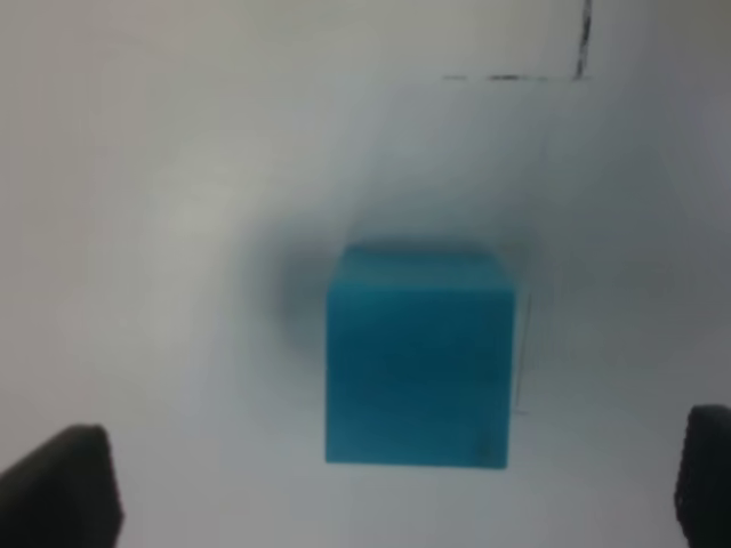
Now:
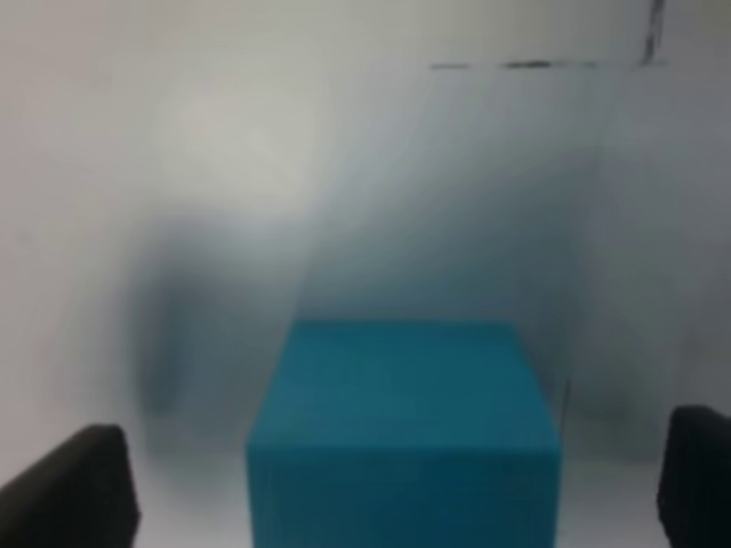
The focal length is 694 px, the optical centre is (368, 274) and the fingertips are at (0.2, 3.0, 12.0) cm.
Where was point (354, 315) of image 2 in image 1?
[385, 251]
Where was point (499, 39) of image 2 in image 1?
[485, 56]
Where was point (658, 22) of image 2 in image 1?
[585, 51]
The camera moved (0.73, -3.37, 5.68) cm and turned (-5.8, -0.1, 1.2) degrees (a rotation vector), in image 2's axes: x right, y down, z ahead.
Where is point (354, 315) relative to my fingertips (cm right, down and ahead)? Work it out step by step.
Same point in image 1: (385, 251)
Lens distortion: small
Without the rotation = (385, 251) rotated by (5.8, 0.1, -1.2) degrees = (385, 180)
Shift in y = 180 - 315 = -135 px
Pixels from centre = 180 - 274 = -94 px
Depth = (focal length * move down - pixels from centre * move ahead) / shift = (694 * (-3.37) - (-94) * 5.68) / (-135) = (-2338.78 - (-533.92)) / (-135) = -1804.86 / (-135) = 13.4 cm
Right of the camera = (x - centre x) * depth / focal length = (354 - 368) * 13.4 / 694 = -0.3 cm
Down from the camera = (y - centre y) * depth / focal length = (315 - 274) * 13.4 / 694 = 0.8 cm
Offset = (right, down, depth) - fingertips = (-0.3, 0.8, 13.4) - (0.2, 3.0, 12.0) = (-0.5, -2.2, 1.4) cm
Between the fingers? no
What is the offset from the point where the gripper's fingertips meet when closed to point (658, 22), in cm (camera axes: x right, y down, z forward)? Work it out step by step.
Same point in image 1: (585, 51)
Lens distortion: small
Without the rotation = (585, 51) rotated by (5.8, 0.1, -1.2) degrees = (589, -34)
Shift in x = 589 - 658 = -69 px
Pixels from centre = 589 - 368 = 221 px
Depth = (focal length * move right - pixels from centre * move ahead) / shift = (694 * 0.73 - 221 * 5.68) / (-69) = (506.62 - 1255.28) / (-69) = -748.66 / (-69) = 10.9 cm
Right of the camera = (x - centre x) * depth / focal length = (658 - 368) * 10.9 / 694 = 4.6 cm
Down from the camera = (y - centre y) * depth / focal length = (22 - 274) * 10.9 / 694 = -4.0 cm
Offset = (right, down, depth) - fingertips = (4.6, -4.0, 10.9) - (0.2, 3.0, 12.0) = (4.4, -7.0, -1.1) cm
Between the fingers? no
